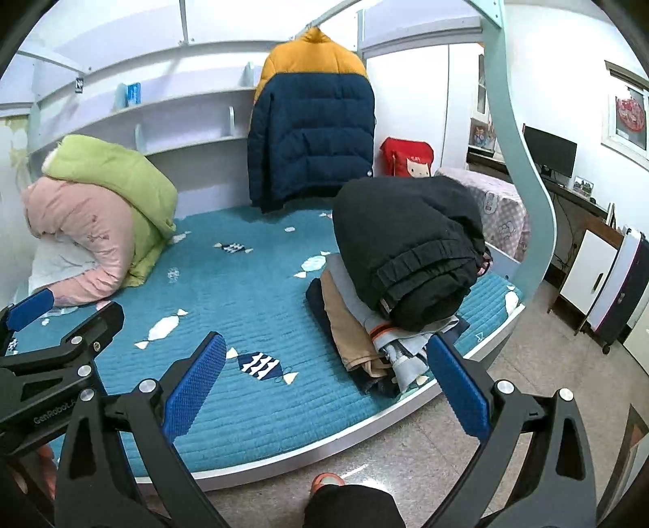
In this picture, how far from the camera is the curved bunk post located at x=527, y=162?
569mm.
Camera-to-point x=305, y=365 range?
510mm.
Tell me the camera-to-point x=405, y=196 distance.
429mm.
